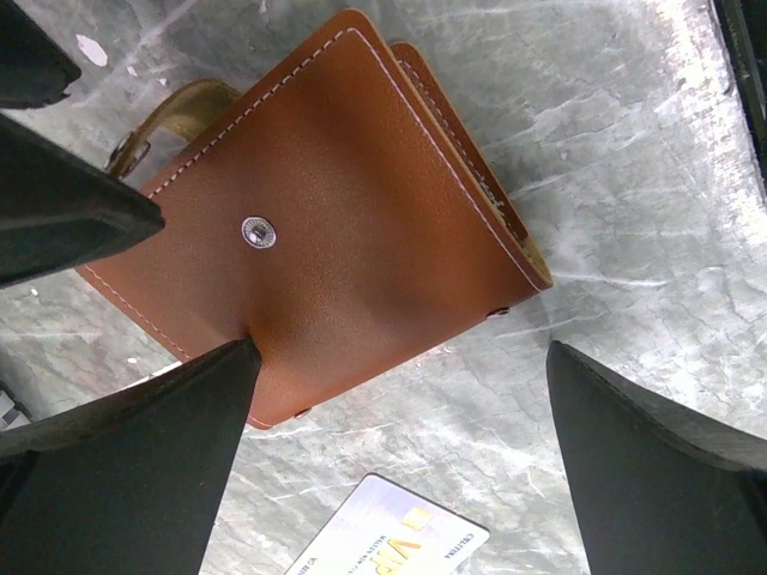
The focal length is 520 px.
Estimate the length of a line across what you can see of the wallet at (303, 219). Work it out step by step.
Physical span: about 10.7 cm
Endpoints: (123, 311), (468, 137)
Span in pixels = sqrt((468 - 123)^2 + (311 - 137)^2) = 386 px
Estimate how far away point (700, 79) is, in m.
0.119
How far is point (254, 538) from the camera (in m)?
0.212
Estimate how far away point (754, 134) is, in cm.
12.3
